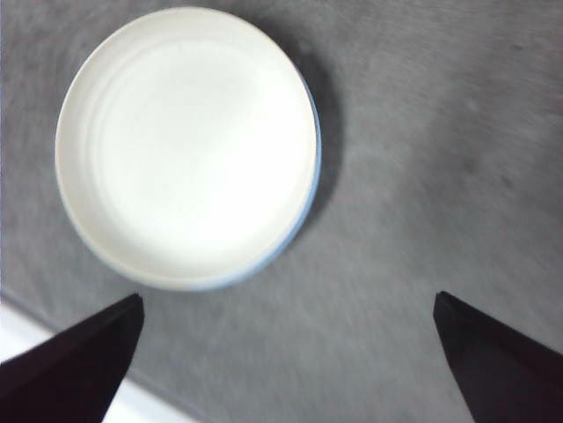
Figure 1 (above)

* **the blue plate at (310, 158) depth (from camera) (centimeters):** 27.0
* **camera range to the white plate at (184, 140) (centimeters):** 31.5
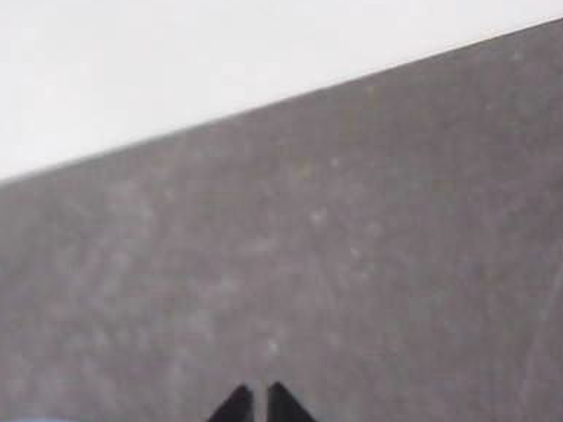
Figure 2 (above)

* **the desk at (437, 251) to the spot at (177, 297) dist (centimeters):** 17.1
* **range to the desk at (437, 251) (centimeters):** 39.9
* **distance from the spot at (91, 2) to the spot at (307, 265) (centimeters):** 40.4
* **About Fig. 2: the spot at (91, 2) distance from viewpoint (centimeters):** 67.2
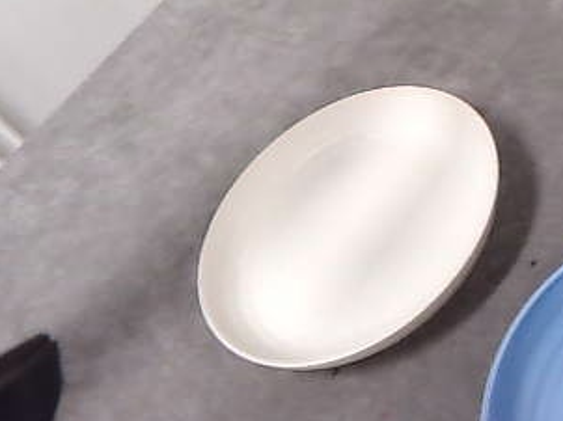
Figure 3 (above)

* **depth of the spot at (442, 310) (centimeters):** 44.5
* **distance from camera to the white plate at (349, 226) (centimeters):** 51.0
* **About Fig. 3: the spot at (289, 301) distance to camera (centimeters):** 49.7
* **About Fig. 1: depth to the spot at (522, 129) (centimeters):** 25.4
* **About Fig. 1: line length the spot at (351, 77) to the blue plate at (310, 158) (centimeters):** 7.0
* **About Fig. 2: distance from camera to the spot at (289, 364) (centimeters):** 34.7
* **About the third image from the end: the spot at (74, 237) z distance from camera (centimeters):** 35.8
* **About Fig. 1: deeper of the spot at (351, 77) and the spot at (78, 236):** spot at (78, 236)
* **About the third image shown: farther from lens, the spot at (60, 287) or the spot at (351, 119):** spot at (60, 287)
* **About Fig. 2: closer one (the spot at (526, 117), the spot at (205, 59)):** spot at (526, 117)
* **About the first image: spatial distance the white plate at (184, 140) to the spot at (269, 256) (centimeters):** 11.9
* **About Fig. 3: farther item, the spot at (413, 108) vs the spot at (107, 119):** spot at (107, 119)
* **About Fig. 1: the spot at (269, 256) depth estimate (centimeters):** 27.3
